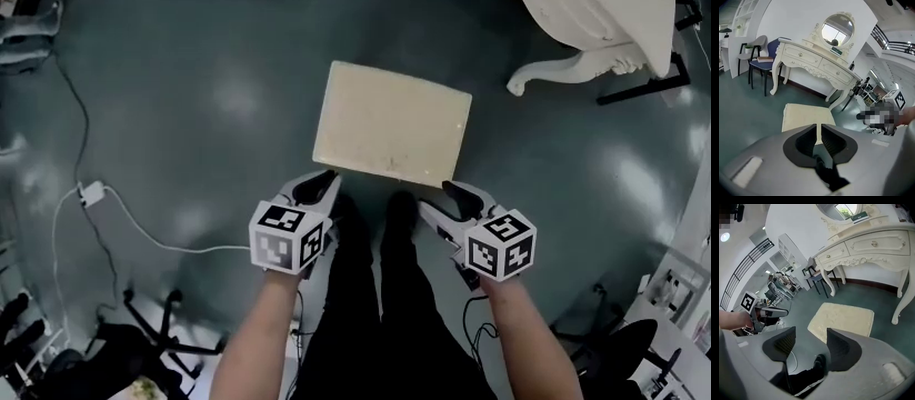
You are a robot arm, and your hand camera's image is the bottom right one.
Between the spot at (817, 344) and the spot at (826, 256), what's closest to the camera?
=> the spot at (826, 256)
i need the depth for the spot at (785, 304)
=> 216.6 cm
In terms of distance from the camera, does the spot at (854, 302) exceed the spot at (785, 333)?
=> yes
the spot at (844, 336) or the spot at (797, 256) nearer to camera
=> the spot at (844, 336)
